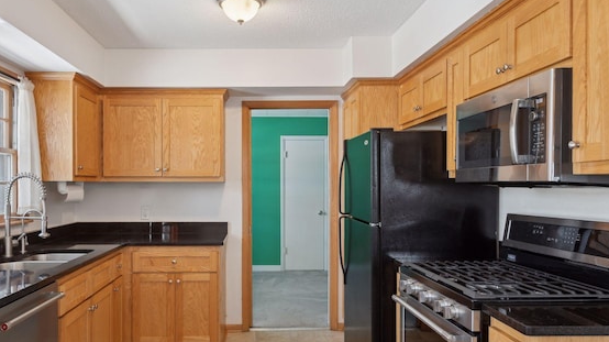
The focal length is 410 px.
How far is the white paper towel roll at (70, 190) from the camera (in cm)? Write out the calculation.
Endpoints: (57, 192), (84, 192)
Physical size: about 21.0 cm
Size in the image = 84 - 57 = 27 px
Distance from the camera = focal length * physical size / size in the image = 410 * 21.0 / 27 = 318.9 cm
